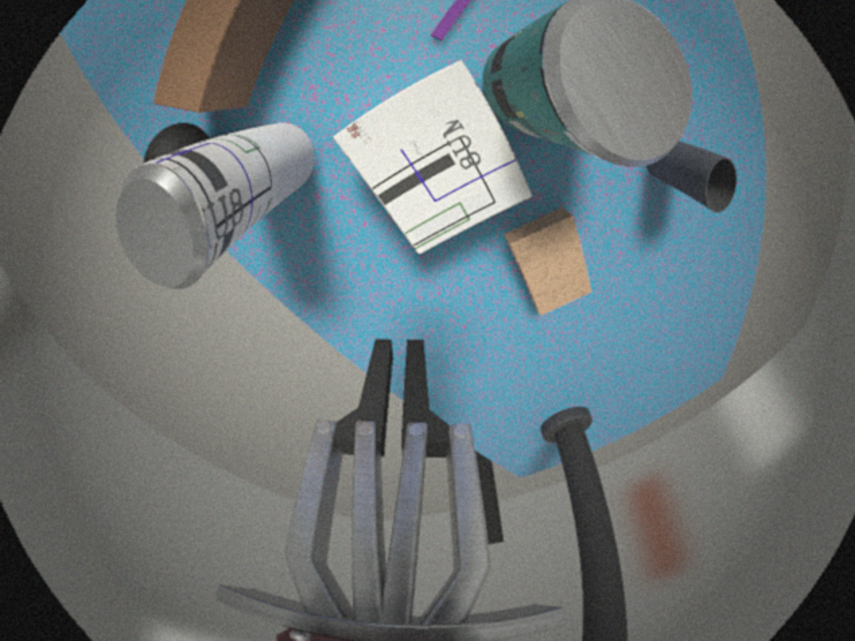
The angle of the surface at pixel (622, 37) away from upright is 90 deg.
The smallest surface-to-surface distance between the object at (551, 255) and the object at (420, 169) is 4.3 cm.
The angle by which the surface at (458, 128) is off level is 0 deg.
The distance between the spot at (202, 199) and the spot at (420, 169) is 10.3 cm.
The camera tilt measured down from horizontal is 49 deg.
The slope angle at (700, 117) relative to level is 0 deg.
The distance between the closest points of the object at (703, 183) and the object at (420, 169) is 12.7 cm.
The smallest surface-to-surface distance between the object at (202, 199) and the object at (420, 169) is 3.0 cm.
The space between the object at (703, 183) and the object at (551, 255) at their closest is 9.1 cm.
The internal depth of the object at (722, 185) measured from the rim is 6.6 cm.
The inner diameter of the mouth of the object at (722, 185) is 4.0 cm.
